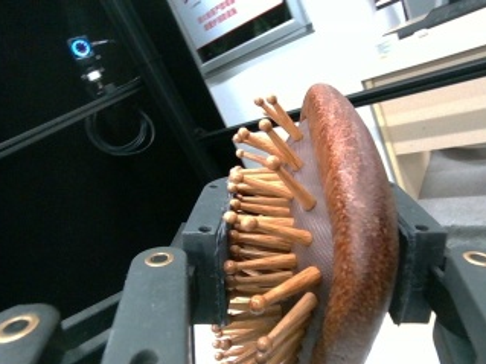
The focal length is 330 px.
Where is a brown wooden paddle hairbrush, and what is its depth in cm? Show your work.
Location: (311, 268)
Edges: (224, 219), (397, 235)
Size in the image = sqrt((397 - 224)^2 + (235 - 219)^2) = 174 px
Physical size: about 4.3 cm
Distance from the camera = focal length * physical size / size in the image = 330 * 4.3 / 174 = 8.2 cm
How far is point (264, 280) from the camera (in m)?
0.09
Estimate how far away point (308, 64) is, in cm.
131.2
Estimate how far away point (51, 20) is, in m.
1.17
